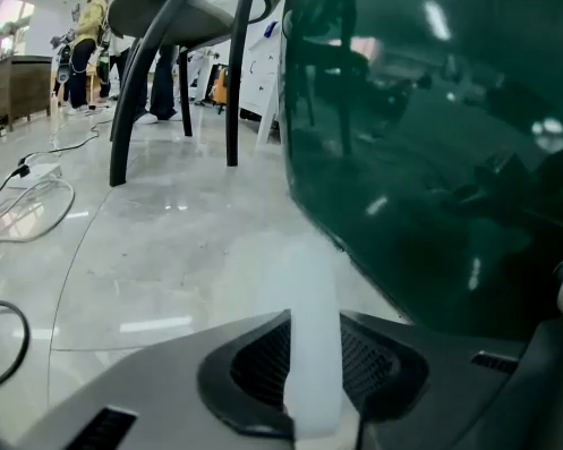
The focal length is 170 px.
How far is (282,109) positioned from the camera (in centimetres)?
37.0

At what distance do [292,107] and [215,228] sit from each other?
300mm

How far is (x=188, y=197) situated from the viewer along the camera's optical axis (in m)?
0.352

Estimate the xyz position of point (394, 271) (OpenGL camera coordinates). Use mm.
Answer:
(178, -75, -229)

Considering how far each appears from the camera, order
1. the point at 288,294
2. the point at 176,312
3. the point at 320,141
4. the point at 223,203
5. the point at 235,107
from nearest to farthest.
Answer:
the point at 176,312 → the point at 288,294 → the point at 320,141 → the point at 223,203 → the point at 235,107

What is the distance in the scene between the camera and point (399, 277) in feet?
0.734

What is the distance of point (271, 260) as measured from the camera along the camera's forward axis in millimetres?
269

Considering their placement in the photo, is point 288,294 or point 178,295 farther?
point 288,294

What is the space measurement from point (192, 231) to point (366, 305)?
0.309 m

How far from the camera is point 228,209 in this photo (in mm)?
355

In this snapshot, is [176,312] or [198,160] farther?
[198,160]

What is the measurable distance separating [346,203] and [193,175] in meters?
0.397

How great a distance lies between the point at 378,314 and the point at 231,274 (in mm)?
231

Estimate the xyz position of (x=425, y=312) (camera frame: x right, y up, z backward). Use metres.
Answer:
(0.215, -0.136, -0.188)

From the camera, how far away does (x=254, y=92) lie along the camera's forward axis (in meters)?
1.094

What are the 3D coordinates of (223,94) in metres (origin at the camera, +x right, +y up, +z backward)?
(-0.722, 1.526, -1.728)

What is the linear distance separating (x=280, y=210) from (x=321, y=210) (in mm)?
100

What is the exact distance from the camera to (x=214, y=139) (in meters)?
0.791

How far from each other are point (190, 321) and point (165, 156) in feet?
1.772

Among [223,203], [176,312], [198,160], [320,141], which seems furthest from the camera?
[198,160]

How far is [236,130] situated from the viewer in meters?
0.473

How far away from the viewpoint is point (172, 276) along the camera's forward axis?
0.205 m

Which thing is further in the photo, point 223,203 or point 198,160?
point 198,160
